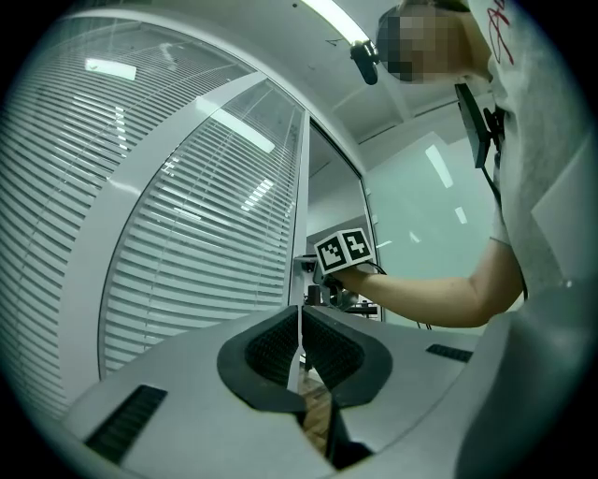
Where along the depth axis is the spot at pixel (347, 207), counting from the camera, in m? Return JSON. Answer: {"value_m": 2.150}
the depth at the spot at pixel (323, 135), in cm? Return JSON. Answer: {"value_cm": 107.3}
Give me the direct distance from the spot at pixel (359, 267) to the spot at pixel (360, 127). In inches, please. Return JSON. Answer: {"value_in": 115.2}
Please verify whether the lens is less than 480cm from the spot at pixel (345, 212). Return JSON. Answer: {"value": true}
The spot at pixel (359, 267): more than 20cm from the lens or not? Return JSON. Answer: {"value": true}
